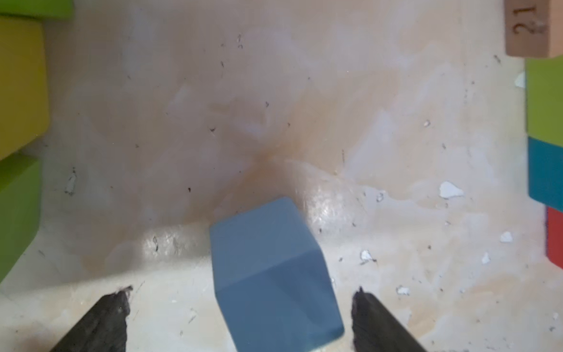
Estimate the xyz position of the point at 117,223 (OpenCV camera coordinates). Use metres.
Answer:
(-0.054, 0.014, 0.101)

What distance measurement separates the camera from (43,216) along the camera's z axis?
93 mm

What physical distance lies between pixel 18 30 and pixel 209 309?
0.103m

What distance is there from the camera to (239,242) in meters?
0.099

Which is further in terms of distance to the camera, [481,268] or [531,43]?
[481,268]

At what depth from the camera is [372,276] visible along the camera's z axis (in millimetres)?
137

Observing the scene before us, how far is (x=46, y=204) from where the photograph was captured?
9.2 cm

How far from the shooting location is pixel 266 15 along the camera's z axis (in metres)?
0.092

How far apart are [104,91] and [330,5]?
0.237 feet

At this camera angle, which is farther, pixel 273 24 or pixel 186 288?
pixel 186 288

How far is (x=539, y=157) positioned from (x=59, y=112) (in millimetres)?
165

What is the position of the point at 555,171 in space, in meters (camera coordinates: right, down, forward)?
(0.095, -0.003, 0.130)

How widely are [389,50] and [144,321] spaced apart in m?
0.121

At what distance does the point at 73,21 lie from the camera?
0.077 meters

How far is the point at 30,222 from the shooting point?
8.7 centimetres

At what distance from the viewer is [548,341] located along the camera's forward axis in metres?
0.179

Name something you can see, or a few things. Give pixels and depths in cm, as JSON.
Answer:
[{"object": "light blue cube", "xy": [273, 284], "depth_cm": 8.9}]

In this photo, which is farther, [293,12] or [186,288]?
[186,288]
